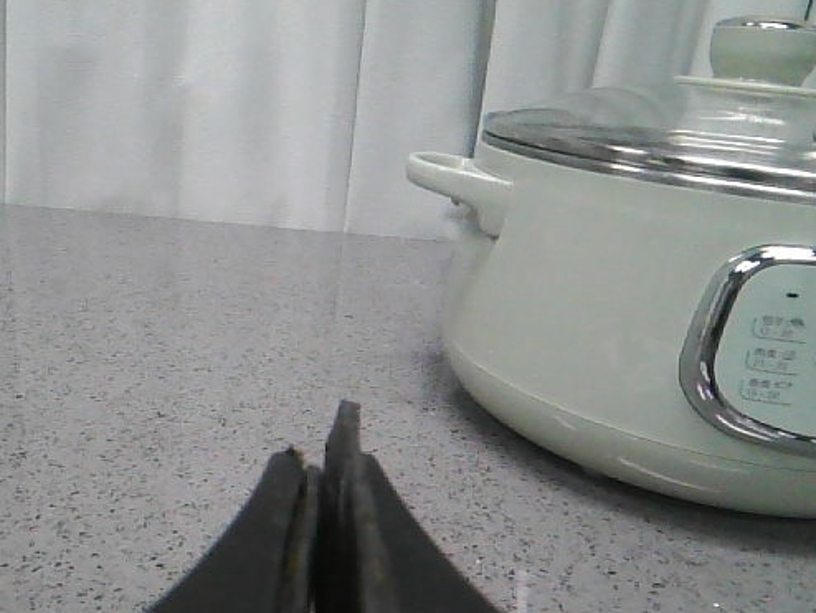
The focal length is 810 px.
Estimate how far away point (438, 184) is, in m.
0.351
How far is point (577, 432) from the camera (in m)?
0.327
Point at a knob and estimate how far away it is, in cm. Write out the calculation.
Position in the image: (754, 48)
Opposite edges: (763, 81), (770, 17)
Apparent size = √((770 − 763)² + (81 − 17)²) = 64 px
Actual size ≈ 2.7 cm
Distance from the camera = focal length × actual size ÷ apparent size = 810 × 2.7 ÷ 64 = 34.2 cm
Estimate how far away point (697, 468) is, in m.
0.307
